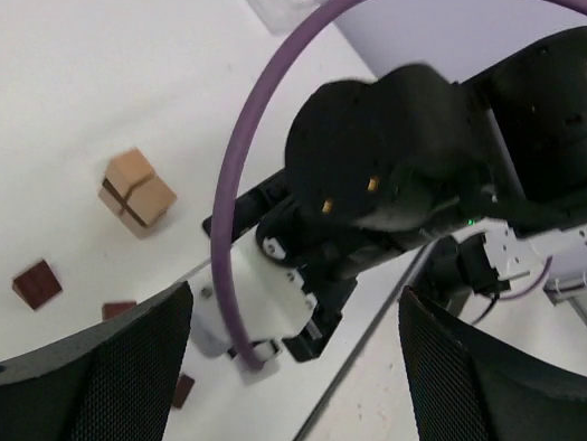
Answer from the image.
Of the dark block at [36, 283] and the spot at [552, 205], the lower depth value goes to the spot at [552, 205].
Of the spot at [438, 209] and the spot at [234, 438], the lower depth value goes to the spot at [438, 209].
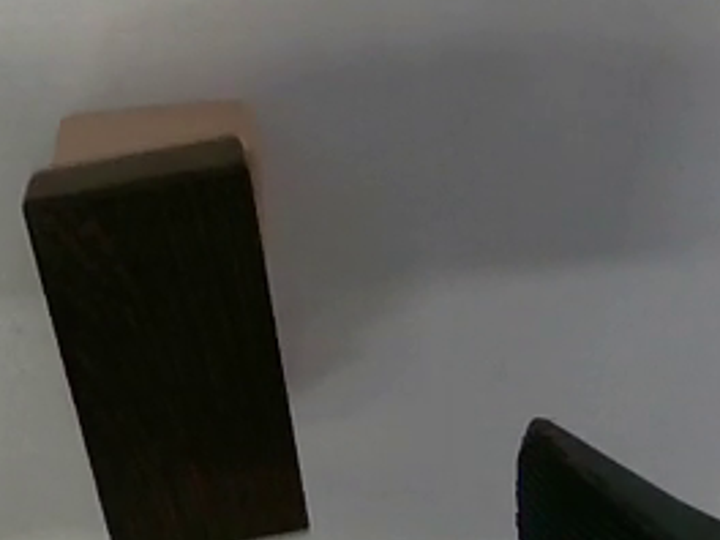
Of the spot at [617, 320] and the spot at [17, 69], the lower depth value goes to the spot at [17, 69].
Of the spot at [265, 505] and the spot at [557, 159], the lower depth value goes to the spot at [265, 505].
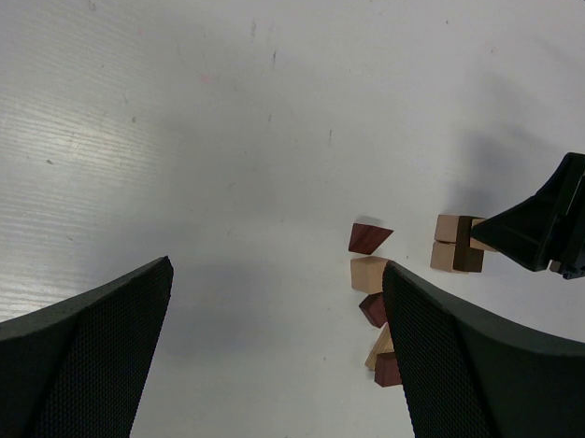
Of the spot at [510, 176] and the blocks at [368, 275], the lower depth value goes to the blocks at [368, 275].
